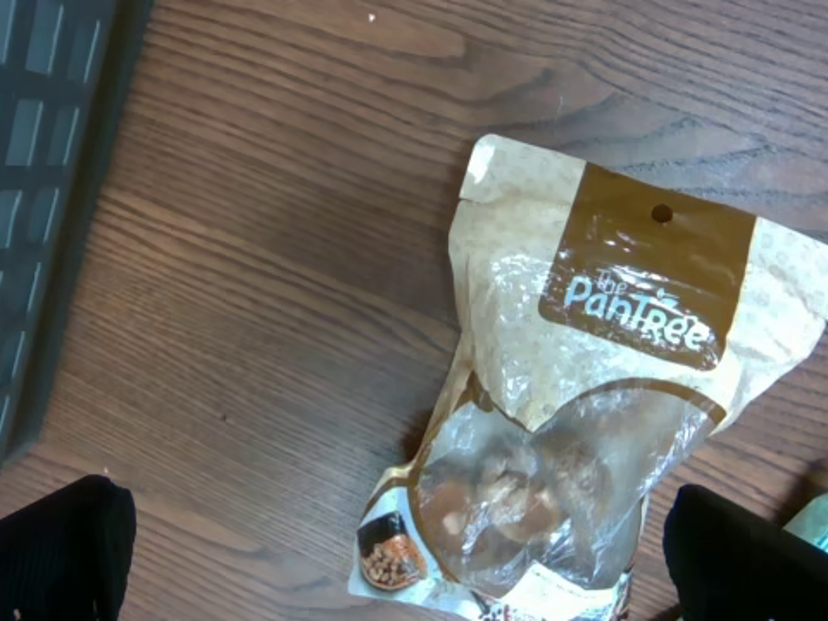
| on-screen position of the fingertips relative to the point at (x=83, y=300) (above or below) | below |
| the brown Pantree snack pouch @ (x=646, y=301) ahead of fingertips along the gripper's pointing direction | 12 cm |
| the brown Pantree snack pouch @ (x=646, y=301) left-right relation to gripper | right |
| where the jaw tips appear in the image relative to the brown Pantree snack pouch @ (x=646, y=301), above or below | below |
